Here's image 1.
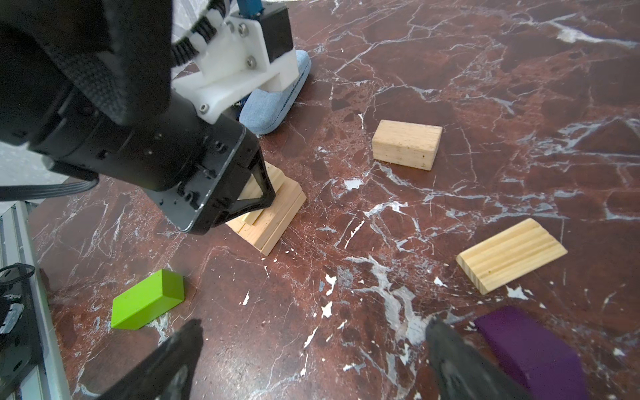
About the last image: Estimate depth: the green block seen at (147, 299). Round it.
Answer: about 23 cm
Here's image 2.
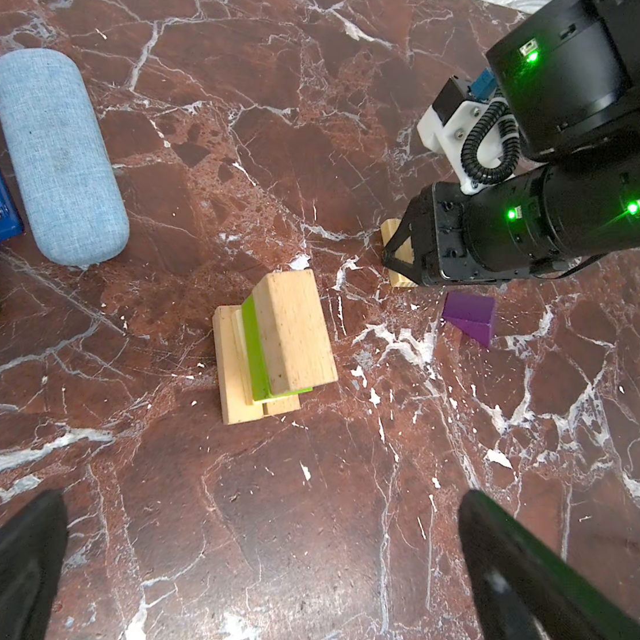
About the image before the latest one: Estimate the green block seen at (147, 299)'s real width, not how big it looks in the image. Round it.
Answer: about 4 cm
